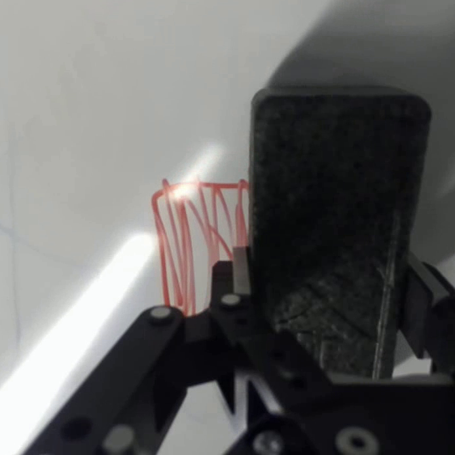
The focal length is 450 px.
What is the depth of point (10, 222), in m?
0.190
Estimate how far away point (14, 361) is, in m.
0.218
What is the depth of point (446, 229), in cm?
17.2
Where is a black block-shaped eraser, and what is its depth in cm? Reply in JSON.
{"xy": [340, 174], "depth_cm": 13.3}
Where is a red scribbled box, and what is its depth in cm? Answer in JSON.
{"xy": [176, 245], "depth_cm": 18.6}
